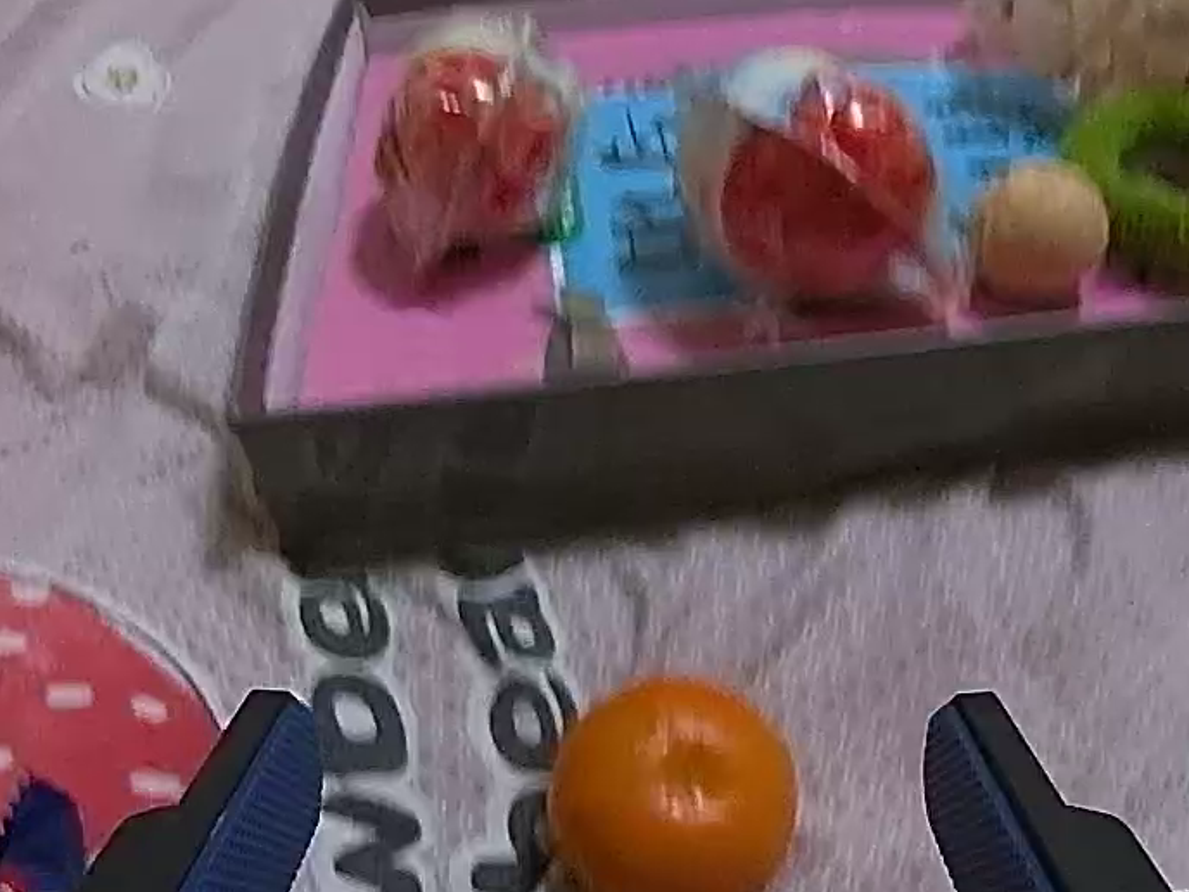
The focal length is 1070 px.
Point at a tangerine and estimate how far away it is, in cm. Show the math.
Pixel: (669, 802)
Edge pixels: (548, 814), (799, 814)
Span in pixels = 799 − 548 = 251 px
Real span ≈ 3.7 cm
Distance from the camera = focal length × real span / span in pixels = 1070 × 3.7 / 251 = 15.8 cm
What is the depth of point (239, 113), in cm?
32.1
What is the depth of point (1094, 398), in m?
0.199
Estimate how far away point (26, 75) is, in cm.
33.9
